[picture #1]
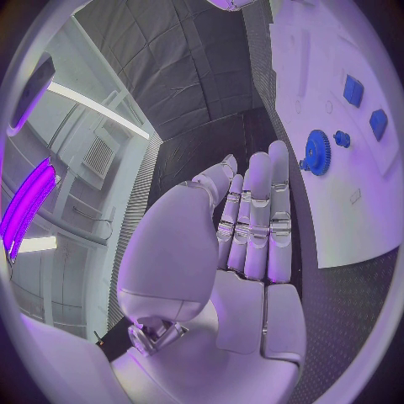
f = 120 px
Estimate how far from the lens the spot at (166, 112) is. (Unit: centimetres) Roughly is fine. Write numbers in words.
one hundred seven centimetres
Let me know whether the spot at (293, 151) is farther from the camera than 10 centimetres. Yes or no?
yes
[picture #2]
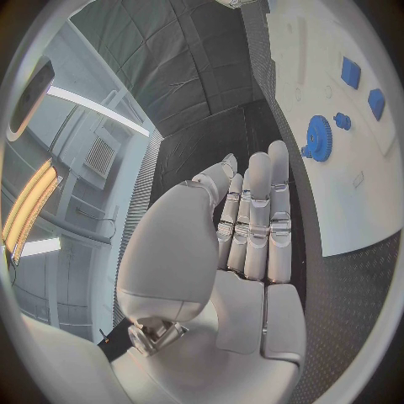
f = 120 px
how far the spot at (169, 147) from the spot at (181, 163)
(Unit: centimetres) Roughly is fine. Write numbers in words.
thirty centimetres
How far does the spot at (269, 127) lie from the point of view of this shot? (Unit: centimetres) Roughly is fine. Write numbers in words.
seventy-eight centimetres
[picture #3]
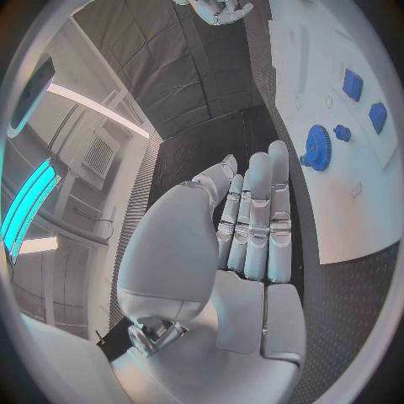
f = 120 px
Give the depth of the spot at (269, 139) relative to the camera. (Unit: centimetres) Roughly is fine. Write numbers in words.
seventy-eight centimetres
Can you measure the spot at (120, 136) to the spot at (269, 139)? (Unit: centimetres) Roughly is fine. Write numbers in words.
two hundred fifty-four centimetres
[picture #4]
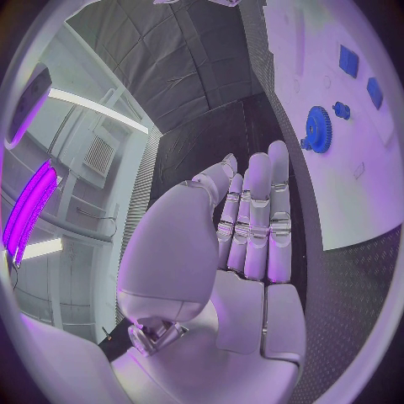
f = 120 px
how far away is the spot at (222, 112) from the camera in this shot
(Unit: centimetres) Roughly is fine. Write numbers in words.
ninety-seven centimetres
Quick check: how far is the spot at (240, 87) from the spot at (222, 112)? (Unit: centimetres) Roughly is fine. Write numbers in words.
thirty centimetres
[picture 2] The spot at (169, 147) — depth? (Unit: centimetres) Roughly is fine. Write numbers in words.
one hundred eighteen centimetres
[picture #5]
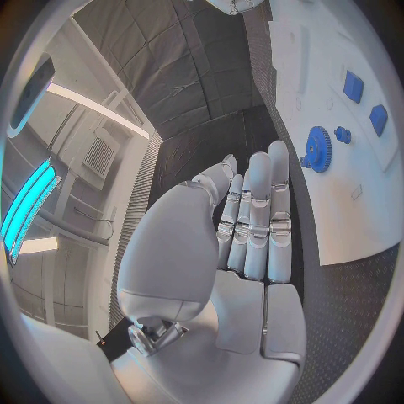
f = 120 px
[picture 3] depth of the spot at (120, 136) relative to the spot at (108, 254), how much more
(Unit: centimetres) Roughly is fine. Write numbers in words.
fifty-eight centimetres
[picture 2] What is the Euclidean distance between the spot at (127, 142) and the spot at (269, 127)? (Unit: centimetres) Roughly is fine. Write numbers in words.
two hundred forty-nine centimetres
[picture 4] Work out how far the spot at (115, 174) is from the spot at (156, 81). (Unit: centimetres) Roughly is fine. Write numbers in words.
one hundred sixty centimetres
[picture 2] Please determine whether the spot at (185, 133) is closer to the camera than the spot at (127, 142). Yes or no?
yes
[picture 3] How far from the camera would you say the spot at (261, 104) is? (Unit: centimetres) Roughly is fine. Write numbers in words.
ninety-three centimetres
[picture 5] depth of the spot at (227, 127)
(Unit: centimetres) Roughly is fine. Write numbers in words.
ninety-seven centimetres
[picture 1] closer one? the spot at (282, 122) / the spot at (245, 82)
the spot at (282, 122)
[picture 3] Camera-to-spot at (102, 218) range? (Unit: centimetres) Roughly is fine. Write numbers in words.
one hundred forty-eight centimetres
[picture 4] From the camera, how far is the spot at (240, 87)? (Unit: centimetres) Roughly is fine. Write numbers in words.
ninety centimetres
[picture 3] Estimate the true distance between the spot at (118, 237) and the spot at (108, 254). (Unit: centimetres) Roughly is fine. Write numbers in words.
thirty-eight centimetres
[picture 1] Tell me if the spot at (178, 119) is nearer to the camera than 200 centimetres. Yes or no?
yes
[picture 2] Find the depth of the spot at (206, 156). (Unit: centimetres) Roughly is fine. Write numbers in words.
ninety-two centimetres
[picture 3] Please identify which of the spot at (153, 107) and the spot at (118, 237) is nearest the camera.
the spot at (153, 107)
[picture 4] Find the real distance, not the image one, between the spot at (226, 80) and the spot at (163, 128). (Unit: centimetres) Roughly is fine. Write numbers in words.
eighty-four centimetres
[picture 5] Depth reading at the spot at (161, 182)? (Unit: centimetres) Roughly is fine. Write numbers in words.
one hundred seven centimetres
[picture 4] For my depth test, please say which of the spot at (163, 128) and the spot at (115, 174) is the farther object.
the spot at (115, 174)
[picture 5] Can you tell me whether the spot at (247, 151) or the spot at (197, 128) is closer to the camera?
the spot at (247, 151)
